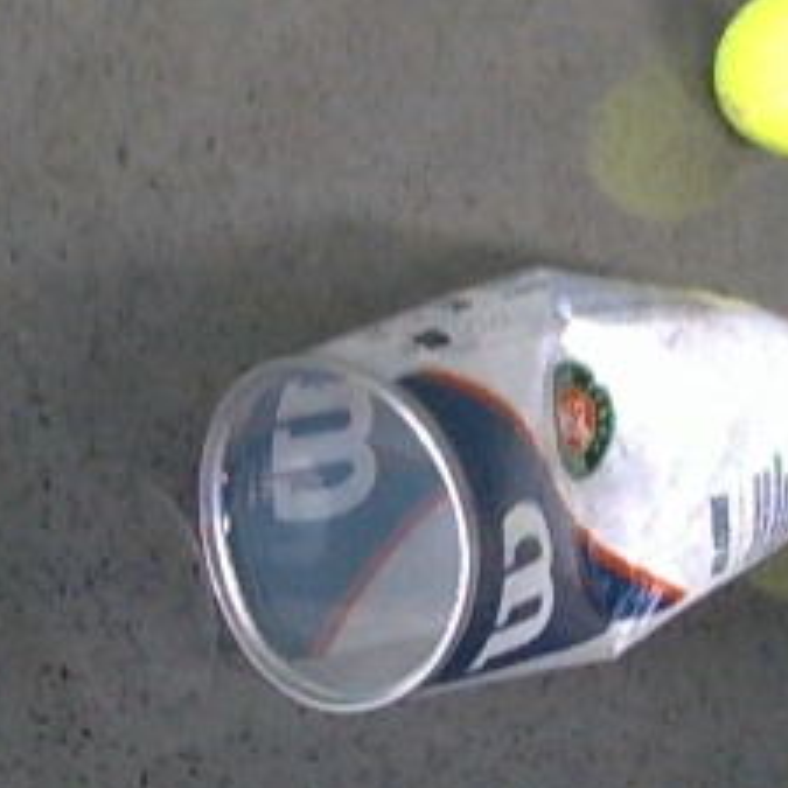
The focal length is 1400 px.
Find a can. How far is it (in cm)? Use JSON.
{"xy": [474, 492], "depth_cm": 28.6}
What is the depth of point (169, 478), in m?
0.322
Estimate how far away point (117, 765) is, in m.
0.289
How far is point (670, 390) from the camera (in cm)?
34.5
